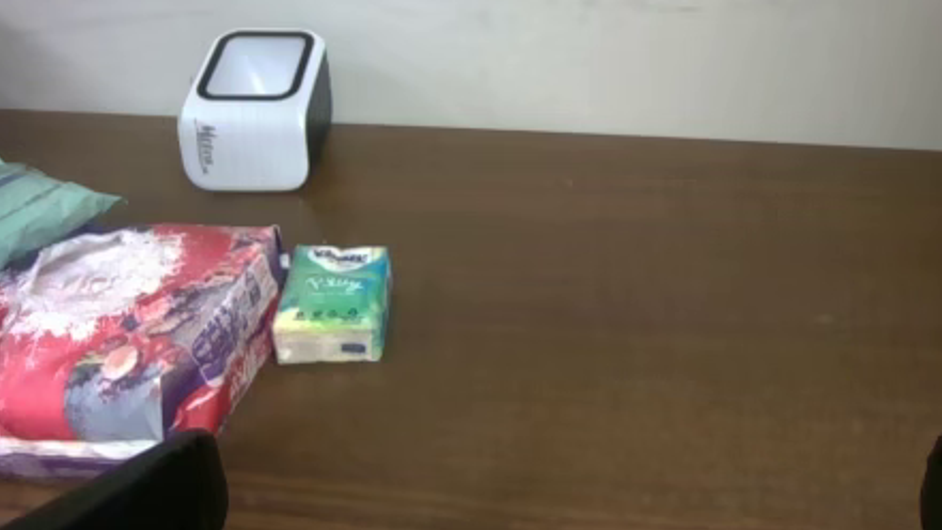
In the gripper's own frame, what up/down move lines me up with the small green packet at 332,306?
Shift 117 mm down.
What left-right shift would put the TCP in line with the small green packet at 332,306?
Close to 121 mm to the left.
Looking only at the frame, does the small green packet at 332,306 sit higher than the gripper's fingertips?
Yes.
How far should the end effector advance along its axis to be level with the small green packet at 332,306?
228 mm more.
